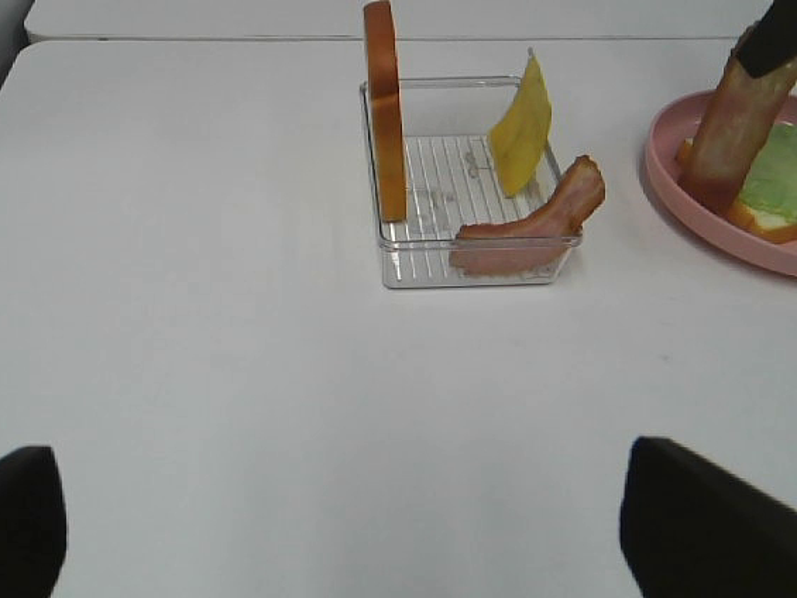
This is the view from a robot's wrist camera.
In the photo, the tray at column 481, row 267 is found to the right of the gripper.
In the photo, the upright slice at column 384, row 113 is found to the right of the gripper.
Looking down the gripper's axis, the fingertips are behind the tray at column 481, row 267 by thirty-five centimetres.
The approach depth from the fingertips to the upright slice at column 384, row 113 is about thirty-seven centimetres.
